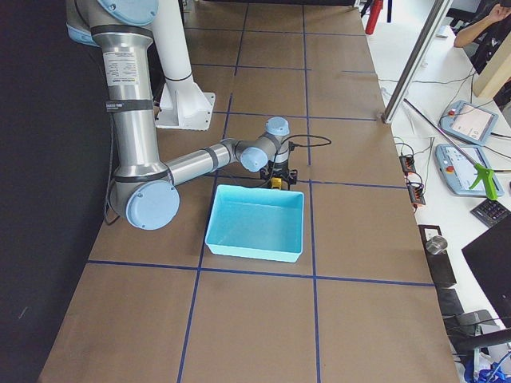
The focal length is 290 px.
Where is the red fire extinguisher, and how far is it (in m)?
(374, 11), 2.013 m
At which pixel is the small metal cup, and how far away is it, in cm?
(437, 244), 109.1 cm
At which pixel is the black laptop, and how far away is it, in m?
(489, 255), 0.896 m
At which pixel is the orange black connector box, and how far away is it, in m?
(407, 163), 1.380 m
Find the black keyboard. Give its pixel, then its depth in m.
(489, 212), 1.262 m
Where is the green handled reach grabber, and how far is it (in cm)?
(485, 174), 123.6 cm
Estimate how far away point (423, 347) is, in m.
0.885
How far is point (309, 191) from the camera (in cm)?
121.3
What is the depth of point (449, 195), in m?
1.320
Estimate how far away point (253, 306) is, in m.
0.953
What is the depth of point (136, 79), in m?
0.596
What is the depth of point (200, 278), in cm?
100.4
